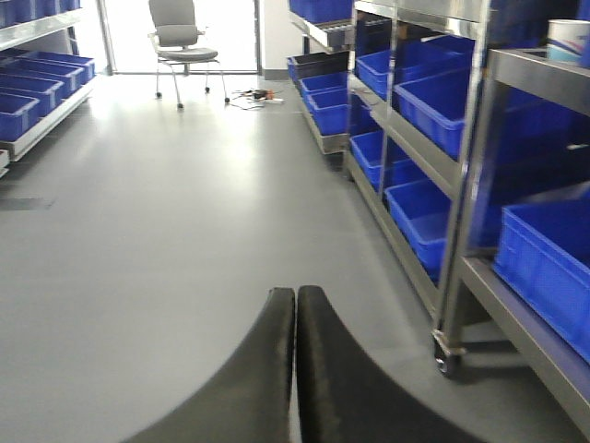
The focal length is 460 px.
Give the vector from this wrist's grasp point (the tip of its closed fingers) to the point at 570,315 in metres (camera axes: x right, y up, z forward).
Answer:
(0.515, -0.171, 0.736)

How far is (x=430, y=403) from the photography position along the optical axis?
1207 millimetres

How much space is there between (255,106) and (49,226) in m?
2.272

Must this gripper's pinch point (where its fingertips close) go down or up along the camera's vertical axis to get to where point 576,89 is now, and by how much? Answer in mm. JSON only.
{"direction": "up", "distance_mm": 214}

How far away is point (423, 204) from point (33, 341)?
1422 millimetres

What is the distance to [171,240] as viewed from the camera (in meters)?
1.987

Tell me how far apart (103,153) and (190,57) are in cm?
134.0

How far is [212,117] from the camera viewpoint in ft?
12.112

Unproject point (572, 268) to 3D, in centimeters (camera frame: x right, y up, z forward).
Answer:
(51.8, -11.3, 85.6)

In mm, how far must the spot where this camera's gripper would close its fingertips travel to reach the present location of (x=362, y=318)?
1444

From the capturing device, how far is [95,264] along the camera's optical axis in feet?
5.959

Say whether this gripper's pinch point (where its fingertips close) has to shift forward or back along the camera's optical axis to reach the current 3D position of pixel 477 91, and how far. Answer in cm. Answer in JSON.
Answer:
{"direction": "forward", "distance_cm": 87.9}

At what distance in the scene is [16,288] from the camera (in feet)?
5.510

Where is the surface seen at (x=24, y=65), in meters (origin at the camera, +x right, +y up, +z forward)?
(-2.014, 1.066, 3.441)

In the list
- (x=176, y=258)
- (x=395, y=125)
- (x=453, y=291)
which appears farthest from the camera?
(x=176, y=258)

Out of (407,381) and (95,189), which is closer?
(407,381)

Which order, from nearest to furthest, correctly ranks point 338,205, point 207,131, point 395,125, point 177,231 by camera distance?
point 395,125 < point 177,231 < point 338,205 < point 207,131

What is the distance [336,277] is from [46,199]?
5.195 feet

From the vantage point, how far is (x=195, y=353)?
1.377 metres

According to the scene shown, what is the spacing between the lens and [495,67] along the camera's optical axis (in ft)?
3.054

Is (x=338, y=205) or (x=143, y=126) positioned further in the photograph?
(x=143, y=126)

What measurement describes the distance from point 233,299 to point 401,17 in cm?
111.5

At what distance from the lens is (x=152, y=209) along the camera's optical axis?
2.257 m

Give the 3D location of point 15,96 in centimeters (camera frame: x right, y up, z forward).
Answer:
(-160.1, 63.8, 264.5)

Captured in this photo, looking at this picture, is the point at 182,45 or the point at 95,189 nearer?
the point at 95,189

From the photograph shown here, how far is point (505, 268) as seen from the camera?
104.2 cm

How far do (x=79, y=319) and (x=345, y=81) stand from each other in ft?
7.713
